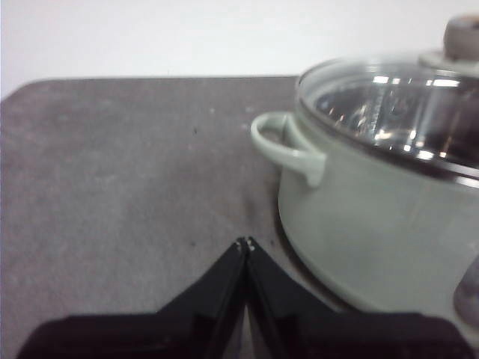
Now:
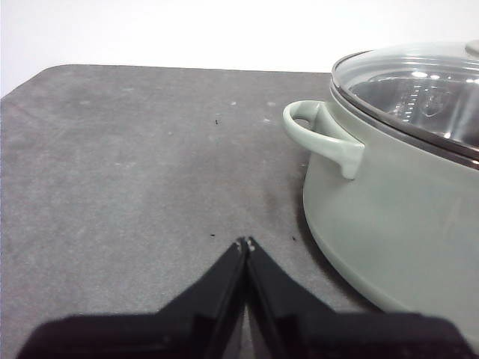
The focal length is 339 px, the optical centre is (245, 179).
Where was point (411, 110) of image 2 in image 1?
[378, 111]
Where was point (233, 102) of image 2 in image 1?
[212, 110]
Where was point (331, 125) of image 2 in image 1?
[296, 137]
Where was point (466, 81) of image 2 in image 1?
[426, 84]
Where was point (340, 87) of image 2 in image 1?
[303, 101]
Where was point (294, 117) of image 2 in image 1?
[262, 130]
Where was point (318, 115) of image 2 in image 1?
[285, 127]
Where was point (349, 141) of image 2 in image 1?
[312, 153]
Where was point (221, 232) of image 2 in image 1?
[202, 240]
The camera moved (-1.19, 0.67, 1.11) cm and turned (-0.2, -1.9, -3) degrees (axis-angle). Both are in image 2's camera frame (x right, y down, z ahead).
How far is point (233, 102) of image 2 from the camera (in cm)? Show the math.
In image 1: (212, 110)
Lens distortion: small
With the camera's turn undone = (212, 110) rotated by (0.2, 1.9, 3) degrees = (227, 108)
Parallax in x = 227 - 233 = -6 px, too small to triangulate
Depth ≈ 58.0 cm
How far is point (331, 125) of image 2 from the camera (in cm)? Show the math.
In image 1: (296, 137)
Lens distortion: small
With the camera's turn undone = (296, 137) rotated by (0.2, 1.9, 3) degrees = (310, 139)
Parallax in x = 310 - 331 = -21 px
Pixels from centre = 310 - 245 = 65 px
Depth = (focal length · move right - pixels from centre · move ahead) / parallax = (339 · (-1.19) - 65 · 1.11) / (-21) = (-403.41 - 72.15) / (-21) = -475.56 / (-21) = 22.6 cm
